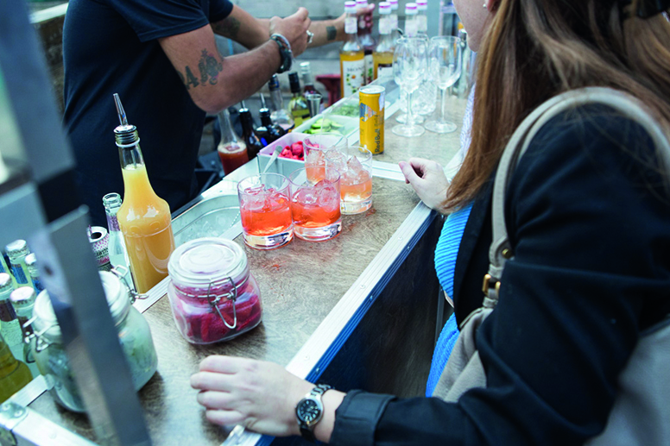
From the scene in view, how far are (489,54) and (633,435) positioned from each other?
1.96ft

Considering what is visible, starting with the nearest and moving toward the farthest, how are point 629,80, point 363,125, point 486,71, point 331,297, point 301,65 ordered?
point 629,80 < point 486,71 < point 331,297 < point 363,125 < point 301,65

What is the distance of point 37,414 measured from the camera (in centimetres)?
78

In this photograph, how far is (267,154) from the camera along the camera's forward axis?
5.34 ft

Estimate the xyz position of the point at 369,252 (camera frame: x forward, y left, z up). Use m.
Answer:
(1.24, -0.09, -0.07)

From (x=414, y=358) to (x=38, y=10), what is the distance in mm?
3986

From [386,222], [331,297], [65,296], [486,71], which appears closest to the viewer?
[65,296]

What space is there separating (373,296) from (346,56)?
55.1 inches

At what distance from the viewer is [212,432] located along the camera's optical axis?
2.62 feet

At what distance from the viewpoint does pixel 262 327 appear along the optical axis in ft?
3.30

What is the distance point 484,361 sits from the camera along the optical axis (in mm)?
728

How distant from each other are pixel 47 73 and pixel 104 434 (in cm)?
42

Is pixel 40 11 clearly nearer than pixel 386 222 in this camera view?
No

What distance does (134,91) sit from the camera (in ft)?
5.85

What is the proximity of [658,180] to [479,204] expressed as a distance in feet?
1.00

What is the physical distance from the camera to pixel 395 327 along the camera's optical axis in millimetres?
1345

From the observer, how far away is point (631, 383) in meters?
0.67

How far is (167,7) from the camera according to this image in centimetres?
160

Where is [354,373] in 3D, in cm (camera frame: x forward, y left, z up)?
(115, -4, -34)

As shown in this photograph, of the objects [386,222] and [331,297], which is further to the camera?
[386,222]

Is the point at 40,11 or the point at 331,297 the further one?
the point at 40,11

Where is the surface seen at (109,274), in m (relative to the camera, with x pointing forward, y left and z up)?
(0.81, 0.36, -0.08)

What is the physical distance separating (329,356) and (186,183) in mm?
1291
